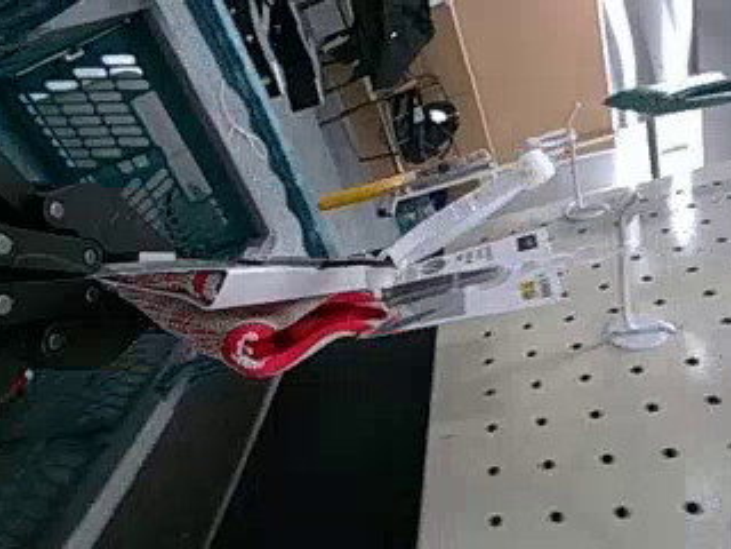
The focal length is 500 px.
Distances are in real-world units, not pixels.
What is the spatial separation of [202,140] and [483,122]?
308.9 centimetres

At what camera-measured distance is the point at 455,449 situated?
0.947 feet

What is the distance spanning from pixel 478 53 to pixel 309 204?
3.142 metres

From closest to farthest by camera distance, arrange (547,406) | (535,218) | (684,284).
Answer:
1. (547,406)
2. (684,284)
3. (535,218)

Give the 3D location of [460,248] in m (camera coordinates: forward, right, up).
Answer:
(0.489, 0.094, 0.026)

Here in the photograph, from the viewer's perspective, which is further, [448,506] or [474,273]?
[474,273]

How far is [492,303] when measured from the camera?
27.9cm

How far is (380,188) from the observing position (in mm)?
451

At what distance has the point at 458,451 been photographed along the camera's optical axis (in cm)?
28.6

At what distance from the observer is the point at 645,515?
0.721 ft

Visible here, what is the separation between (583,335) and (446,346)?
9.5 centimetres

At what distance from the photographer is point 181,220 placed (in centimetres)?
41.9

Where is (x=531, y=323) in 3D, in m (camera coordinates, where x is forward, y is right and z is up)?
(0.356, 0.119, -0.035)

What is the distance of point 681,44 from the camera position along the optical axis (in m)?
3.414

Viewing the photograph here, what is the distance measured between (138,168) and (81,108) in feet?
0.190

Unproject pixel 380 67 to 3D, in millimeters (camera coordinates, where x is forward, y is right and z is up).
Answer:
(2687, 82, 1126)

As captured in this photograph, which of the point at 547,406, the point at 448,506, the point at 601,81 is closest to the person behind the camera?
the point at 448,506

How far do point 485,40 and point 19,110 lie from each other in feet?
9.957

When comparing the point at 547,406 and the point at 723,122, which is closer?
the point at 547,406

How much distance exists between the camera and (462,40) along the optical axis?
2.968m

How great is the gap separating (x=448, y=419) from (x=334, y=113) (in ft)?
9.800

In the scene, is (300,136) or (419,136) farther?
(419,136)

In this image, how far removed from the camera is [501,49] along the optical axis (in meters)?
2.963
